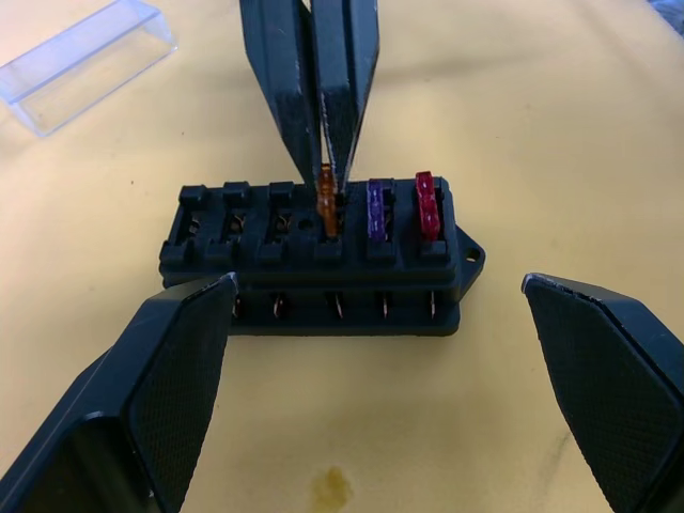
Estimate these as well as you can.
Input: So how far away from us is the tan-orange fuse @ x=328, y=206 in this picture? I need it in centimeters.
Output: It's 12.2cm away.
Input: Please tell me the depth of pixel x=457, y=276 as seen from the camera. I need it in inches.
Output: 4.7in or so.
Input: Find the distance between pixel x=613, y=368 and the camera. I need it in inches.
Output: Somewhere near 2.7in.
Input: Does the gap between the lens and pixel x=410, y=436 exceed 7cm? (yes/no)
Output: yes
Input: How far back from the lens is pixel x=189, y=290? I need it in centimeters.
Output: Roughly 8.2cm from the viewpoint.
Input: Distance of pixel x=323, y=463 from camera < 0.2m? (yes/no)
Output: yes
